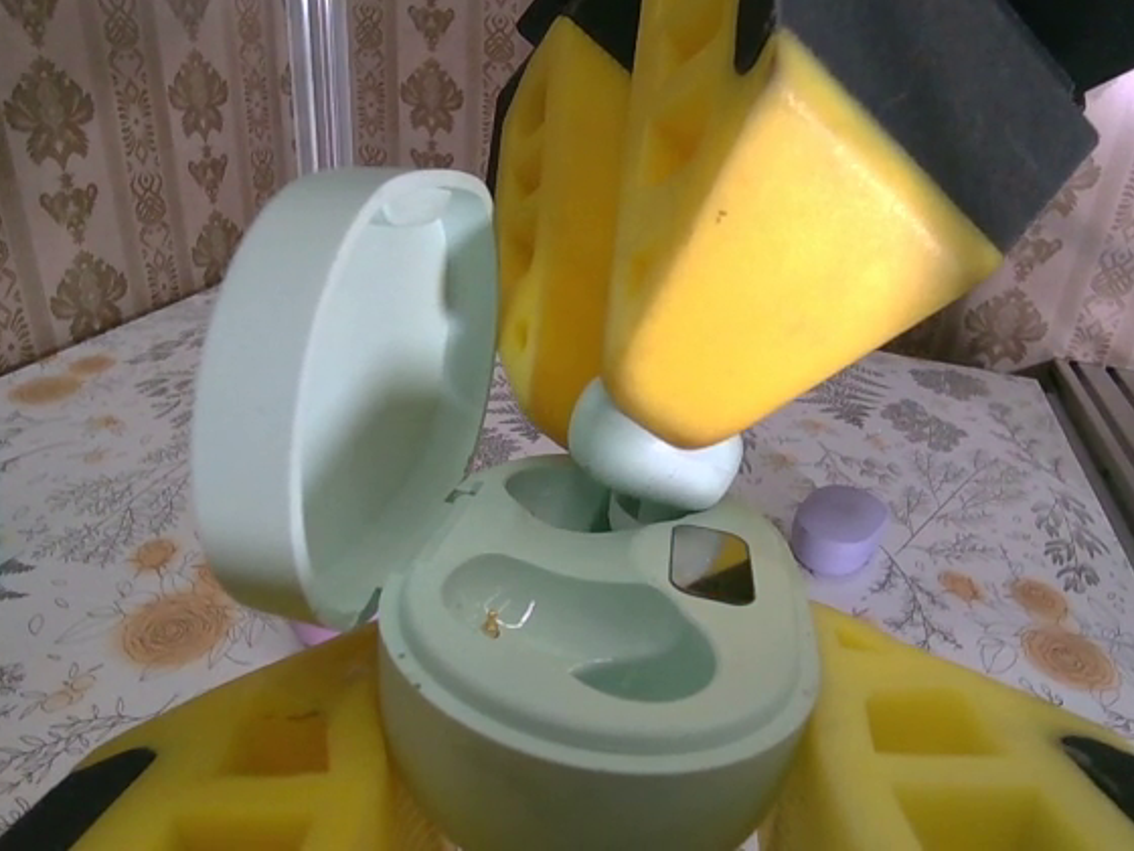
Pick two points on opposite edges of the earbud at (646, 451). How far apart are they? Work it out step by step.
True size ≈ 2.0 cm
Edge pixels: (570, 421), (730, 485)
Size in the image = sqrt((730 - 570)^2 + (485 - 421)^2) = 172 px
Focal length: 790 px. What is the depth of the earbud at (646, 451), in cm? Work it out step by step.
Depth = focal length * true size / size in the image = 790 * 2.0 / 172 = 9.2 cm
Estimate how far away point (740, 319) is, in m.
0.079
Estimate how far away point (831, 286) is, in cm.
7.8
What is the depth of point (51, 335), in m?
0.574
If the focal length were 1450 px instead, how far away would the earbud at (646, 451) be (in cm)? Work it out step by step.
Depth = focal length * true size / size in the image = 1450 * 2.0 / 172 = 16.9 cm
